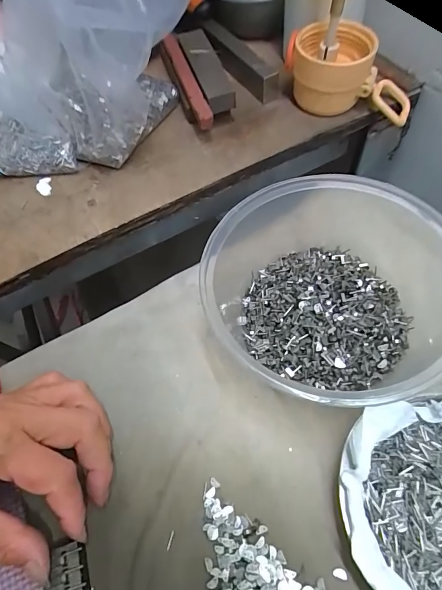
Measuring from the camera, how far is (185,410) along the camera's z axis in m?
0.240

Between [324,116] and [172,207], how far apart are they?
0.517 ft

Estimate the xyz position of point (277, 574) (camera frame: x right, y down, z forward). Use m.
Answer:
(0.029, 0.143, 0.193)

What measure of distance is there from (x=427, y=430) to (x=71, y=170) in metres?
0.323

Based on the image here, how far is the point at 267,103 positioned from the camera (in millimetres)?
345

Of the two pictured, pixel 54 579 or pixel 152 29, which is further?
pixel 152 29

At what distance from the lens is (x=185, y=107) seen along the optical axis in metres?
0.330

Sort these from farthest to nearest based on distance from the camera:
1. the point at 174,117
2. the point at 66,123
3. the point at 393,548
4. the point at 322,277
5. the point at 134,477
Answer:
the point at 174,117 → the point at 66,123 → the point at 322,277 → the point at 134,477 → the point at 393,548

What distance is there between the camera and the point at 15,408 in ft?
0.668

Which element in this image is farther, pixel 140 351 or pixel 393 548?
pixel 140 351

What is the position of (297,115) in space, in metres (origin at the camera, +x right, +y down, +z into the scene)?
(0.068, -0.159, 0.332)

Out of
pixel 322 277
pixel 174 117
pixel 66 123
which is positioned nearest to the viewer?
pixel 322 277

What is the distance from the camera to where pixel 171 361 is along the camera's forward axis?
25.7cm

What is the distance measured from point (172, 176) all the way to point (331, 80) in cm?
14.7

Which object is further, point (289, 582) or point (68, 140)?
point (68, 140)

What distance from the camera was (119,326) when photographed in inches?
10.92

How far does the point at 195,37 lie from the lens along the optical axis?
1.158 ft

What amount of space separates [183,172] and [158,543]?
261 mm

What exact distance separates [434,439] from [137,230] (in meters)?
0.249

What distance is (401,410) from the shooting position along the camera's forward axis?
19.2 centimetres

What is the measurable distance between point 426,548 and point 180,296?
21.0 cm

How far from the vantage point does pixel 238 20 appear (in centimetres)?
35.7

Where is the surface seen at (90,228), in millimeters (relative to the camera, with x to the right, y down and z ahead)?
(-101, -51, 291)
